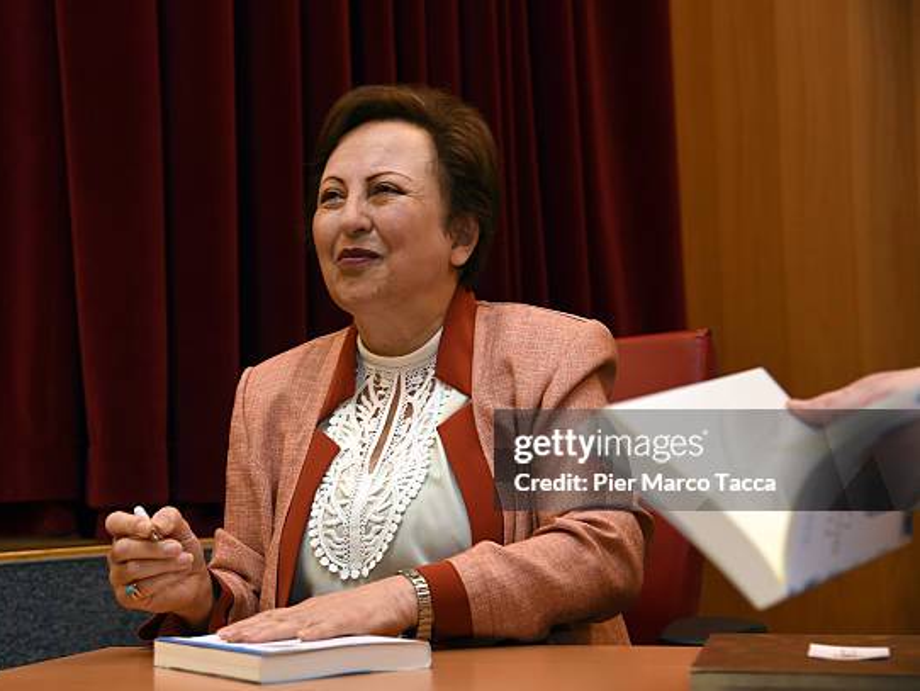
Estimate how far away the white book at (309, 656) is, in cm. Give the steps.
Endpoints: (154, 659), (432, 661)
Real size ~ 21.9 cm
Apparent size = sqrt((432 - 154)**2 + (661 - 659)**2) = 278 px
Focal length ~ 2400 px
Depth = focal length * real size / apparent size = 2400 * 21.9 / 278 = 189.1 cm
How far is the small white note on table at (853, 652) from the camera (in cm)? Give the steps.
Endpoints: (807, 650), (890, 655)
Real size ~ 6.0 cm
Apparent size = sqrt((890 - 807)**2 + (655 - 650)**2) = 83 px
Depth = focal length * real size / apparent size = 2400 * 6.0 / 83 = 173.5 cm
